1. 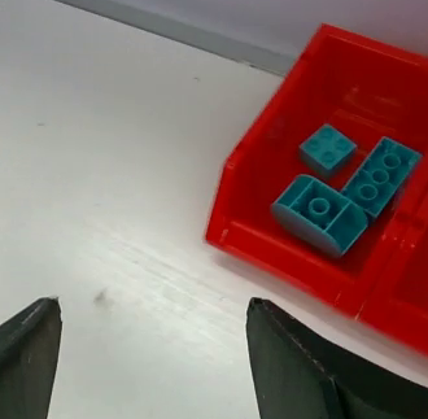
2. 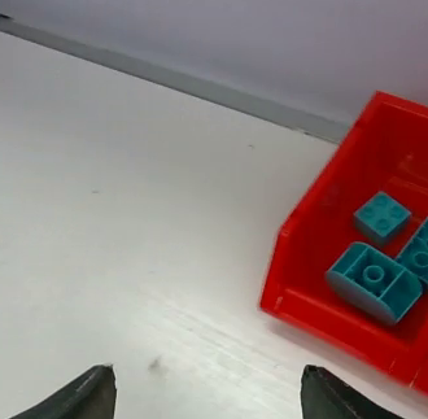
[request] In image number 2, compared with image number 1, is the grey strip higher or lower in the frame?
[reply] lower
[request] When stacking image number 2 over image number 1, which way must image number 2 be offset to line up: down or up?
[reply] up
